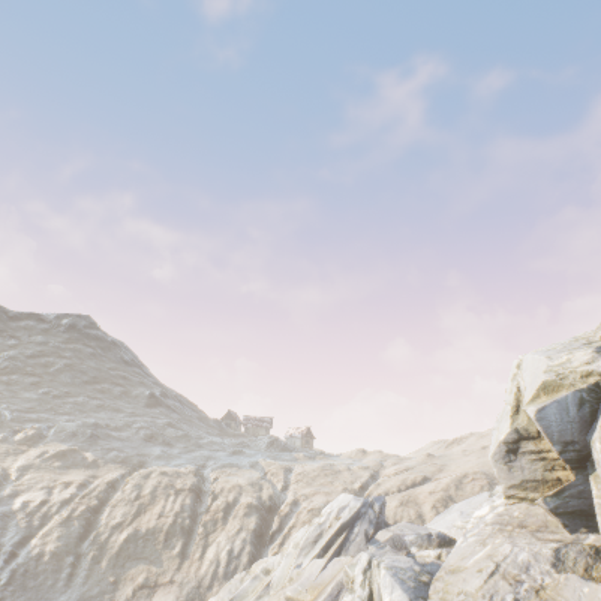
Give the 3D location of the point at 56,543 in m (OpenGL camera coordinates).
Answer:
(-20.37, -20.33, -36.36)

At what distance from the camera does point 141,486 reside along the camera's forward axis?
48.0 metres

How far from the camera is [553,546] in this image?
2124cm

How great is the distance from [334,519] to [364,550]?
4.52 metres

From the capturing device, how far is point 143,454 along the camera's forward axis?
61881 millimetres

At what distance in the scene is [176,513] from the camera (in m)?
43.3

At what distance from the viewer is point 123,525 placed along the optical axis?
4070 cm

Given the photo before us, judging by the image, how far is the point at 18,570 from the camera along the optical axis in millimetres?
32484

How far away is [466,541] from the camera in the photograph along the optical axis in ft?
82.4

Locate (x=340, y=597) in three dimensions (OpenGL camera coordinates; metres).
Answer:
(2.21, -16.83, -25.70)

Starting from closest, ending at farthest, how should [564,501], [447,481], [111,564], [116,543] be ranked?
[564,501]
[111,564]
[116,543]
[447,481]

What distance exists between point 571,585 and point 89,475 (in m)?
48.0

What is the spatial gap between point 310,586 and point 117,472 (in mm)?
33142

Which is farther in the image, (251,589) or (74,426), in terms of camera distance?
(74,426)

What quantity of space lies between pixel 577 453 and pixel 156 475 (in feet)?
139

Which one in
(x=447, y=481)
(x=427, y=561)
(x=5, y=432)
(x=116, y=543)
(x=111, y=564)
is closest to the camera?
(x=427, y=561)

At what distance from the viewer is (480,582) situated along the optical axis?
70.1 ft

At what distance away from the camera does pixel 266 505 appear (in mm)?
46996

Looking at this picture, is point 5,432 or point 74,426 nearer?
point 5,432

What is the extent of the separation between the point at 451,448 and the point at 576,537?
55043 millimetres

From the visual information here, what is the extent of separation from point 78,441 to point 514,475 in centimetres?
5530

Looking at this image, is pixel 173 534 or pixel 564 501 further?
pixel 173 534

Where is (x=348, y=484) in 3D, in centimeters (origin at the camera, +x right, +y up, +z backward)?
(522, -2116, -5296)
